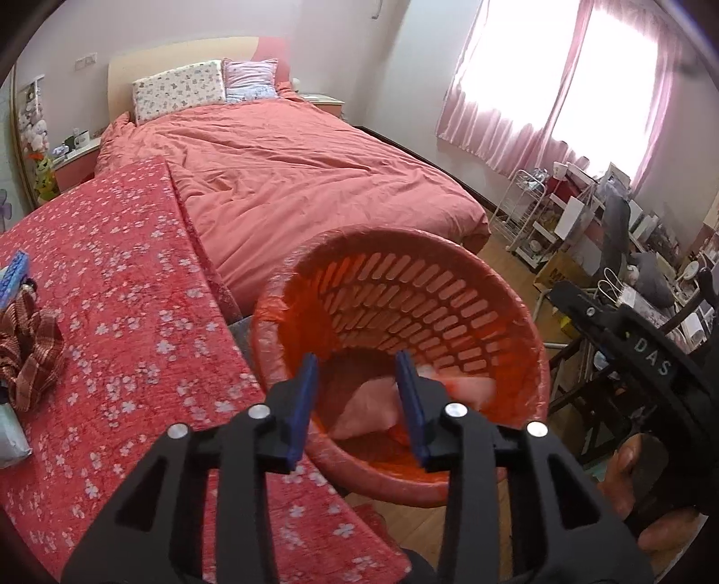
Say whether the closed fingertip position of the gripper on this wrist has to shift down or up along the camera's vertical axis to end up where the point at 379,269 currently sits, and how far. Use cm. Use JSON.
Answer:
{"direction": "up", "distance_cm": 6.4}

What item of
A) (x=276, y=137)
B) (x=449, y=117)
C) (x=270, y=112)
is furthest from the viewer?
(x=449, y=117)

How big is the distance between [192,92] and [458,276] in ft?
6.67

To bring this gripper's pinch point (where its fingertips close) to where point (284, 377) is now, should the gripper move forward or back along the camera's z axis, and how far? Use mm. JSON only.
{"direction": "forward", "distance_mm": 34}

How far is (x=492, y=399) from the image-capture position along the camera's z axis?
0.27 meters

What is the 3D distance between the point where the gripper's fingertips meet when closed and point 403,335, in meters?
0.29

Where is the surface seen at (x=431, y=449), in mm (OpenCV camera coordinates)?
(20, 42, 65)

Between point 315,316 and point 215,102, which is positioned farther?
point 215,102

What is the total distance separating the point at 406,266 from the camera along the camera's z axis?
335mm

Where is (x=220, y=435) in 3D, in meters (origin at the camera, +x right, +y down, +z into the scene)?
(-0.042, 0.043, 0.068)

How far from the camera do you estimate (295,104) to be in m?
1.56

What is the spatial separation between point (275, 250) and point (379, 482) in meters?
0.54

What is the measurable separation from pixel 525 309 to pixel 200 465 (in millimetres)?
310

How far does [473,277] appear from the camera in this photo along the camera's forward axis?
30.8 centimetres

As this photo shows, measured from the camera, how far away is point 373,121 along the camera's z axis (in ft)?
8.72

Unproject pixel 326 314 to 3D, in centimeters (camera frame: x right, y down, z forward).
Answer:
(-3.9, 2.5, 33.9)

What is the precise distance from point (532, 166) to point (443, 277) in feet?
6.69

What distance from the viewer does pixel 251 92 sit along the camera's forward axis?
1509 millimetres

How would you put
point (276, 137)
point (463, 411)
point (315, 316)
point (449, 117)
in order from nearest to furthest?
point (463, 411) < point (315, 316) < point (276, 137) < point (449, 117)

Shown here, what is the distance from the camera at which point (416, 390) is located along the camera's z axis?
0.292ft

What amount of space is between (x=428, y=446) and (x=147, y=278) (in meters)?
0.23

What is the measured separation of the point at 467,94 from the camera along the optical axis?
5.837ft

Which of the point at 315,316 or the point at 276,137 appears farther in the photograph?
the point at 276,137

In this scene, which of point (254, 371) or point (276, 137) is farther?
point (276, 137)

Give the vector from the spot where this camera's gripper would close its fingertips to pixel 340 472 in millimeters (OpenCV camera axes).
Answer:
(-10, 67, 4)

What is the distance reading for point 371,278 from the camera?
13.46 inches

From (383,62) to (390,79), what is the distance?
254mm
